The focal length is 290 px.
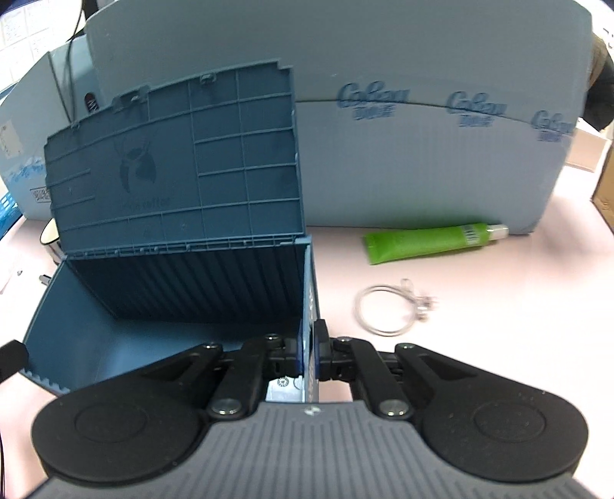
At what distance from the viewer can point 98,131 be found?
5.20 inches

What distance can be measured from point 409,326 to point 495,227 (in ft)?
0.494

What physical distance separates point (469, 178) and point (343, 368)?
221mm

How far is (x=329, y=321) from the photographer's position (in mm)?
234

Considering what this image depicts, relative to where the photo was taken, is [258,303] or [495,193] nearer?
[258,303]

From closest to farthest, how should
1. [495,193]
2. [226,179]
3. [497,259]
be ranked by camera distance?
1. [226,179]
2. [495,193]
3. [497,259]

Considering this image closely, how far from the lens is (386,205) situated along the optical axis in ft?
0.871

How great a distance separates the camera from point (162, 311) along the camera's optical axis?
0.655 ft

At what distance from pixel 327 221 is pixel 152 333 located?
0.200m

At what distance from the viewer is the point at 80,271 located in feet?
0.581

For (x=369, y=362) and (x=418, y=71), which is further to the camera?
(x=418, y=71)

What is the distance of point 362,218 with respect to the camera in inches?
11.10

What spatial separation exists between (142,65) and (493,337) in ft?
1.289

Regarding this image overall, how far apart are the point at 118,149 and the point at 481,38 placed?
269mm

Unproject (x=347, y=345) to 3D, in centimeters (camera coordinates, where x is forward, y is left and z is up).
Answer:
(9.5, -1.3, -3.2)

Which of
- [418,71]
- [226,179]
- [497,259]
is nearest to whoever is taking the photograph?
[226,179]

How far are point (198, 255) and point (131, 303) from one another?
8.6 centimetres

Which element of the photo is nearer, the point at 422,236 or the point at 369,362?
the point at 369,362

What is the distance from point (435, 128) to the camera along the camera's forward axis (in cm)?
19.9

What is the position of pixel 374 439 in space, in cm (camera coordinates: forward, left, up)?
(4.7, -1.3, -3.7)

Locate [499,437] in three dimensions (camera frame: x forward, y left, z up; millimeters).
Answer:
(40, -39, -38)

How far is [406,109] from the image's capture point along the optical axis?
19.3 centimetres

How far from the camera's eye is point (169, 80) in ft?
0.633
